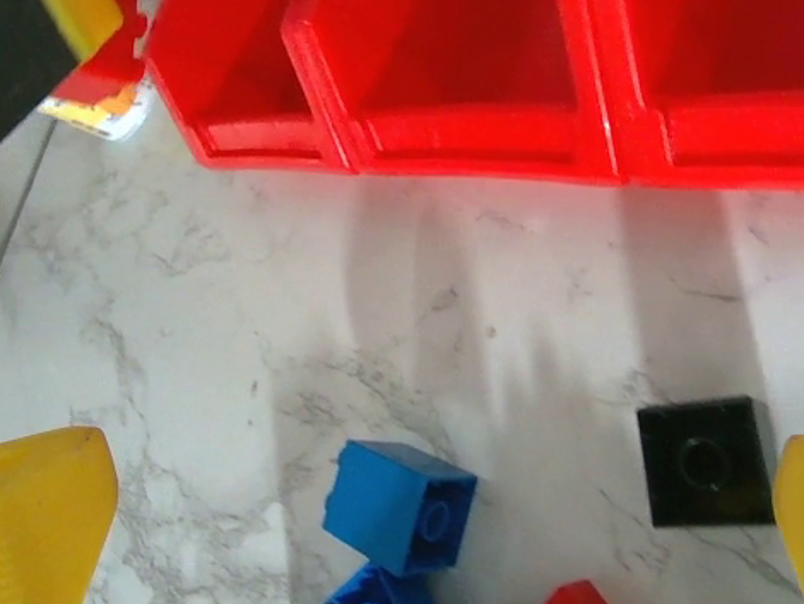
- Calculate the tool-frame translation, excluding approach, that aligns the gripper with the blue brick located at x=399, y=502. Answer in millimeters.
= left by 15 / down by 108
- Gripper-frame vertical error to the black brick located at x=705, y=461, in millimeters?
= down by 64
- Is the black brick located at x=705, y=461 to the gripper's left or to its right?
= right
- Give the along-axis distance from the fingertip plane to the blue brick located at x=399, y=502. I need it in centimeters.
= 9.0
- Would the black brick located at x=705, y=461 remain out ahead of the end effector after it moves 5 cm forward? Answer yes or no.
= yes
